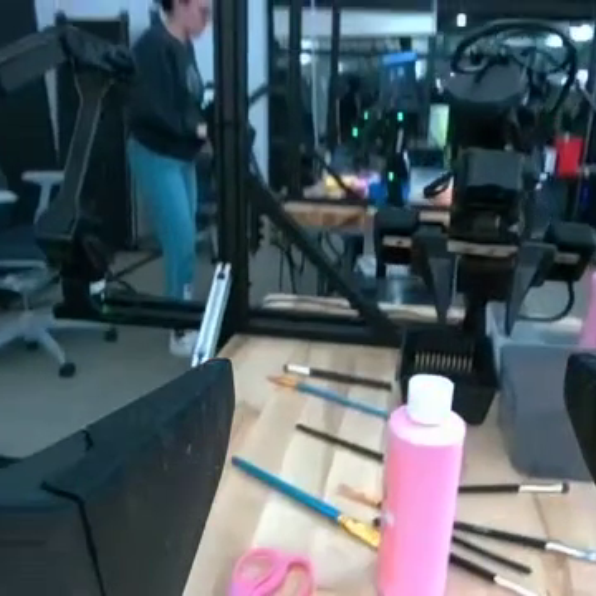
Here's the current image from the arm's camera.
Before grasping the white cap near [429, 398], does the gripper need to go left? no
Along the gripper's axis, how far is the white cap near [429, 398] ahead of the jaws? 0.189 meters
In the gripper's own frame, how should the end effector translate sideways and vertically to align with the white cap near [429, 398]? right by 0.028 meters, down by 0.115 meters
